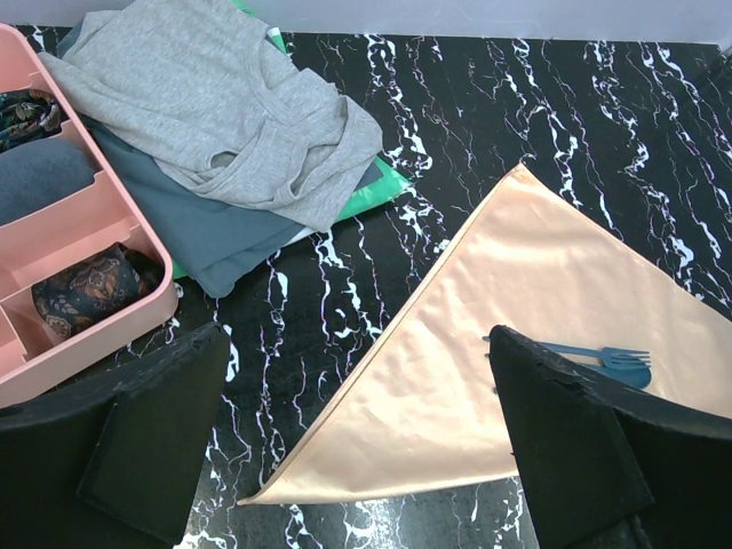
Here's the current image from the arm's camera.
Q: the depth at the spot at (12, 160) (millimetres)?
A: Roughly 343 millimetres.
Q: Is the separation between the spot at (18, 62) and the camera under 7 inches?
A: No.
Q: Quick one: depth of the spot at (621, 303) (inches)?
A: Around 19.9 inches.
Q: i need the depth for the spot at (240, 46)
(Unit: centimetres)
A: I'd say 45.8 centimetres.
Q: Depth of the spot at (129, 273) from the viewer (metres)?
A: Maybe 0.327 metres.
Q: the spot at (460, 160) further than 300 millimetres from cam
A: Yes.
